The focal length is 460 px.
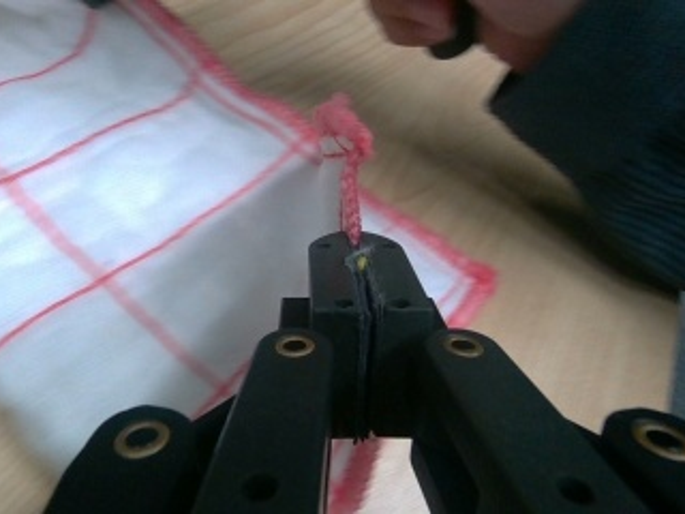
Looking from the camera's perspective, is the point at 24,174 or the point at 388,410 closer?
the point at 388,410

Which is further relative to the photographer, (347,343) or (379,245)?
(379,245)

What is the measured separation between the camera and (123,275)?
14.2 centimetres

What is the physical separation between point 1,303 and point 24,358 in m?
0.020

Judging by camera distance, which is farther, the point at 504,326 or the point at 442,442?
the point at 504,326

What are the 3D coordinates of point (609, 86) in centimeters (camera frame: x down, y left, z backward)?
(-5.5, -8.6, -15.6)

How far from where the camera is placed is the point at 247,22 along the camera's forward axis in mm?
243

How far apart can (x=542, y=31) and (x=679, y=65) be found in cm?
4.0

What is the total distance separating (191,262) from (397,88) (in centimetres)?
15.4

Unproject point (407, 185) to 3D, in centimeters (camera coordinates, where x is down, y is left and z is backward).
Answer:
(-3.2, -2.8, -20.8)

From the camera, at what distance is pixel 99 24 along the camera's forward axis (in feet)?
0.675

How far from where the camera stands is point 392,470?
124 millimetres

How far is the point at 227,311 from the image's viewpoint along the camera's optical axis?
0.146 meters

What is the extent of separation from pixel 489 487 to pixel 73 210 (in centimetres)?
15.0

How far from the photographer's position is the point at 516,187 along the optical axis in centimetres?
23.1

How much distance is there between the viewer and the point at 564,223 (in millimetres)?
225

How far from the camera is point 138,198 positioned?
0.524 feet
